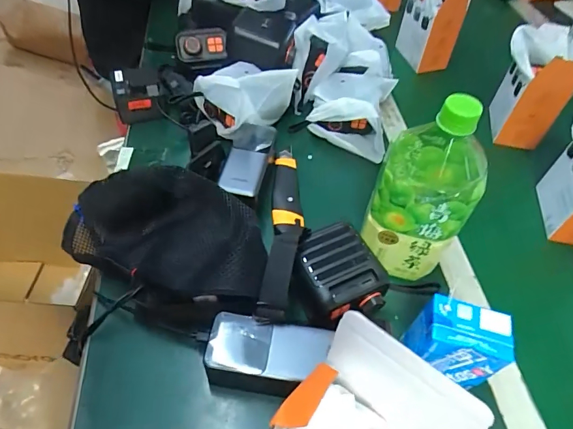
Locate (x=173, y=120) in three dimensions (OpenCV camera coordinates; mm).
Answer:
(-168, -140, 594)

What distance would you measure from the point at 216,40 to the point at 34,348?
0.817 metres

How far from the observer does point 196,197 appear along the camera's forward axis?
0.468 m

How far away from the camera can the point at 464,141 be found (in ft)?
1.231

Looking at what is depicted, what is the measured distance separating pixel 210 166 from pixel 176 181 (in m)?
0.052

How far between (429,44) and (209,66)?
1.223ft

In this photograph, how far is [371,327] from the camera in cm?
23.6

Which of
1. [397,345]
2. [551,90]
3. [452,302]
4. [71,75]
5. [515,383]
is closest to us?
[397,345]

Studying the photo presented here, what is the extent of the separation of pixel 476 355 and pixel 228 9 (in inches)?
22.89

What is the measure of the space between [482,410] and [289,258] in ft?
0.697

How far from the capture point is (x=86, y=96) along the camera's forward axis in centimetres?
158.5

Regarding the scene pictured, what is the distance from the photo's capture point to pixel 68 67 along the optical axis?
156.8cm

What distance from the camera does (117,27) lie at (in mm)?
909

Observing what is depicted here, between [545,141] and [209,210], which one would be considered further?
[545,141]

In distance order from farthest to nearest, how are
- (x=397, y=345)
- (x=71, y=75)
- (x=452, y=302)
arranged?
1. (x=71, y=75)
2. (x=452, y=302)
3. (x=397, y=345)

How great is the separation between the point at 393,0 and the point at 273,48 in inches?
19.91

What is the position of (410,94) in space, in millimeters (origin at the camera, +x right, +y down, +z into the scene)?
(233, -227, 756)

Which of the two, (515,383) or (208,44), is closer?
(515,383)

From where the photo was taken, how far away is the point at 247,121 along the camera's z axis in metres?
0.545

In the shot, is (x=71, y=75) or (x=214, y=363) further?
(x=71, y=75)

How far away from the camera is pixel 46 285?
3.920 ft

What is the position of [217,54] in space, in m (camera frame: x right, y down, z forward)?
(-0.104, -0.241, 0.604)

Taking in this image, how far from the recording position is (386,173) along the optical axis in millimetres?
366
